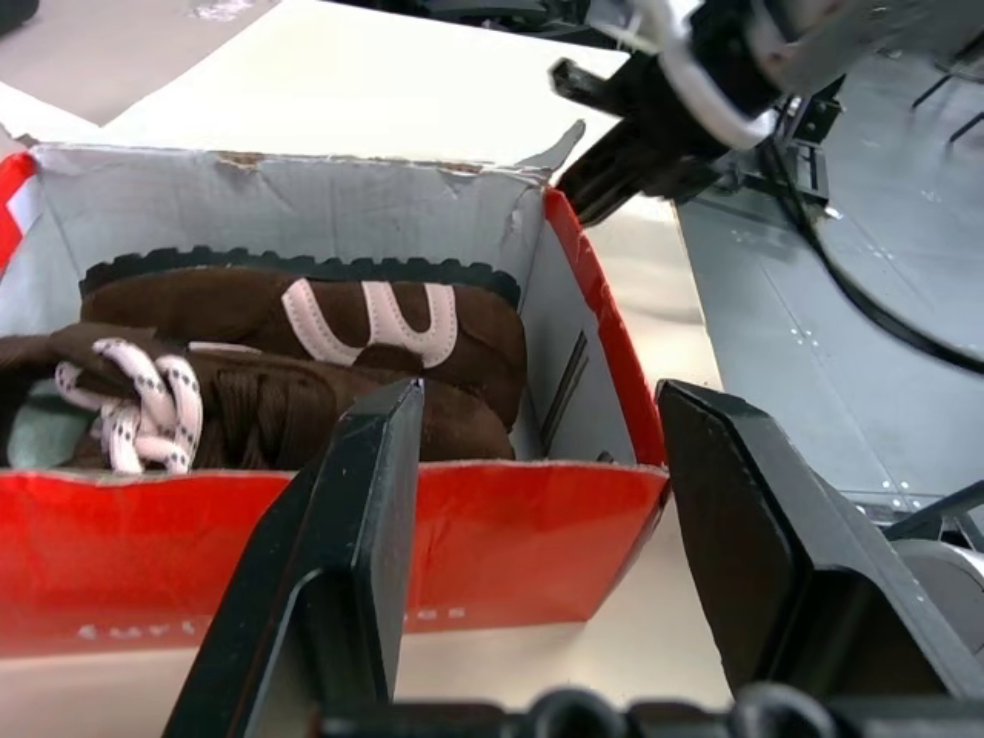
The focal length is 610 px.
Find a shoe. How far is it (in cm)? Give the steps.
Position in the image: (458, 337)
Edge pixels: (157, 272), (524, 365)
Span in pixels = √((524 - 157)² + (365 - 272)²) = 379 px
Real span ≈ 13.0 cm
Depth = focal length × real span / span in pixels = 610 × 13.0 / 379 = 20.9 cm
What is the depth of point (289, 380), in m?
0.175
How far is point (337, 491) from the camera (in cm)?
6.8
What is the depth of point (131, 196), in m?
0.211
